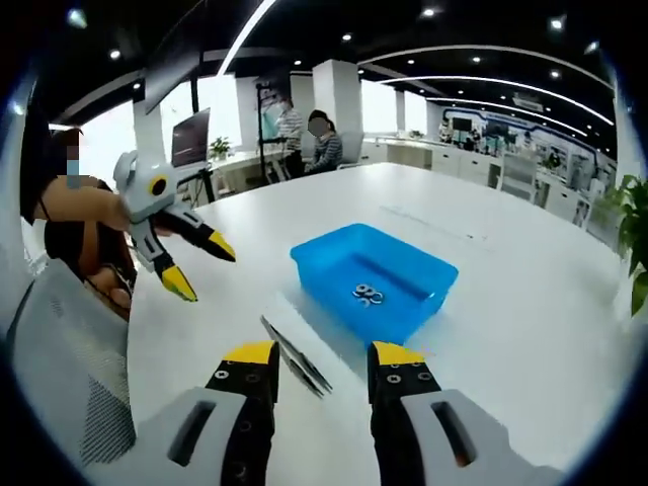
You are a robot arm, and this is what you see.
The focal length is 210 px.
Of the spot at <315, 148> and the metal tweezers at pixel <294, 357>, the camera is closer to the metal tweezers at pixel <294, 357>.
Seen from the camera, the blue container at pixel <375, 276> lies at a depth of 282 millimeters.
Measured from the camera, the spot at <341, 273> is 293 millimeters away.
